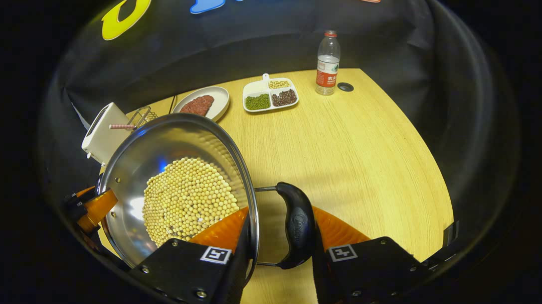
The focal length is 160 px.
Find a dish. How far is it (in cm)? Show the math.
Pixel: (270, 94)
Edges: (242, 96), (295, 87)
Apparent span = √((295 - 242)² + (96 - 87)²) = 54 px
Physical span ≈ 16.2 cm
Distance from the camera = focal length · physical span / apparent span = 160 · 16.2 / 54 = 48.0 cm
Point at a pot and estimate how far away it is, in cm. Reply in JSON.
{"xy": [175, 139], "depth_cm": 18.8}
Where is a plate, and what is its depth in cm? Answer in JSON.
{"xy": [220, 100], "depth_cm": 47.2}
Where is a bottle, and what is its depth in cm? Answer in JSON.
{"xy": [327, 61], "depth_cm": 35.2}
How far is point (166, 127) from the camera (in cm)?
17.6
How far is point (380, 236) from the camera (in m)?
0.193
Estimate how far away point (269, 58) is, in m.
0.484
